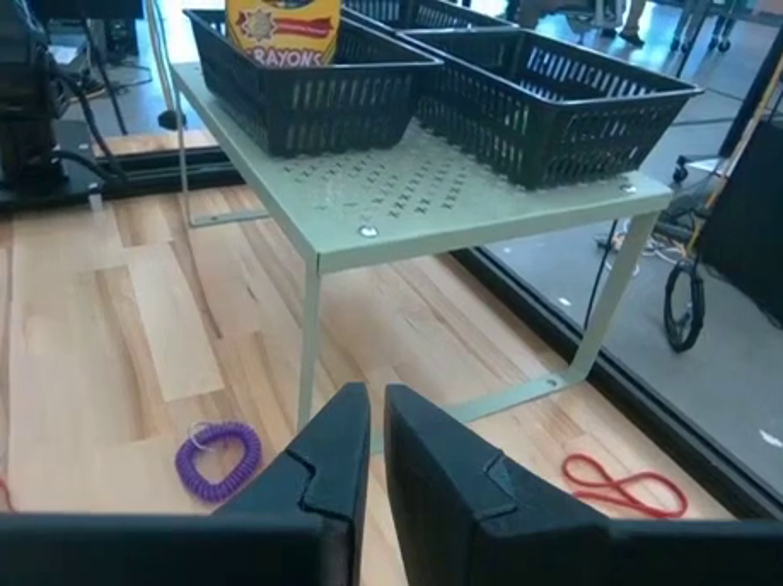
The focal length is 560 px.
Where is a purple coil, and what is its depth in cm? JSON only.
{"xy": [208, 491], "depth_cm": 31.0}
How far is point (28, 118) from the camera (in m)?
0.517
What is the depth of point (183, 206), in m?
0.571
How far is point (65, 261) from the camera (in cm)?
48.6
